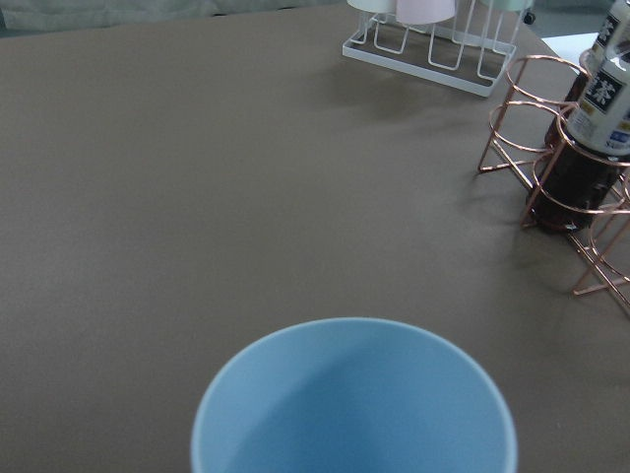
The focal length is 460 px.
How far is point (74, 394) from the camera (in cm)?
32.3
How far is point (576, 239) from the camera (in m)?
0.436
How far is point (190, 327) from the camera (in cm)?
36.1
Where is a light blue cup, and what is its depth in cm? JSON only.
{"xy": [313, 378], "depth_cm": 16.8}
